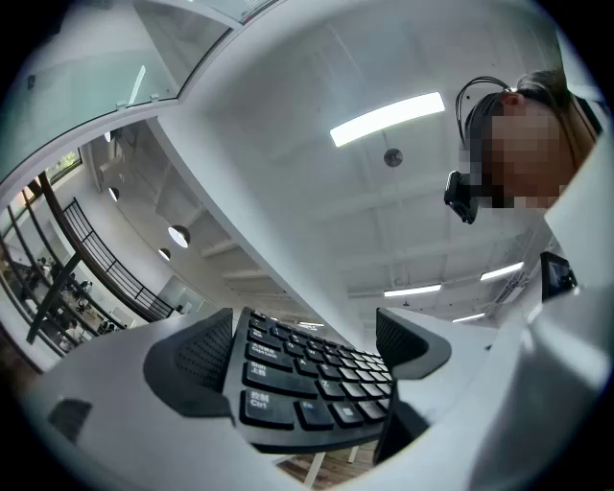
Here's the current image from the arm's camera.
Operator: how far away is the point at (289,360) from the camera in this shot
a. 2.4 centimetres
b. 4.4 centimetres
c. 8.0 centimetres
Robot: c. 8.0 centimetres
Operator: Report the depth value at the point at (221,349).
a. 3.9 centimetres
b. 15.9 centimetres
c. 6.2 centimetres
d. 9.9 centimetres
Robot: c. 6.2 centimetres
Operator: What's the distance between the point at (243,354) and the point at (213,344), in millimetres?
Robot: 20 millimetres
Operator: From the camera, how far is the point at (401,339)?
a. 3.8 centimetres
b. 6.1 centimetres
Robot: b. 6.1 centimetres
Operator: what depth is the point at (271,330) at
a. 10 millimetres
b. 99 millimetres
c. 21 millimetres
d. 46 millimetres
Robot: b. 99 millimetres
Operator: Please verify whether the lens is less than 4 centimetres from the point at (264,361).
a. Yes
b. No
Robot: b. No
